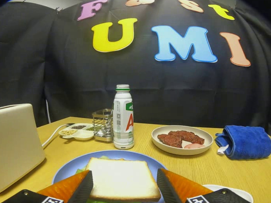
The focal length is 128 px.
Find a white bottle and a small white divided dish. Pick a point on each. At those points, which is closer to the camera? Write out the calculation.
White bottle: pixel (123, 118), depth ≈ 33.9 cm
Small white divided dish: pixel (76, 132), depth ≈ 47.1 cm
Compare the depths: 33.9 < 47.1
Answer: white bottle
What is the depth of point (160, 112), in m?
0.677
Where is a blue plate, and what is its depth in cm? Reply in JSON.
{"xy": [65, 173], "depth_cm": 21.0}
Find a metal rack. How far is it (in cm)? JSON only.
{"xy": [102, 125], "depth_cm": 42.0}
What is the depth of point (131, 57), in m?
0.649
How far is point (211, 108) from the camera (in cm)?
58.1
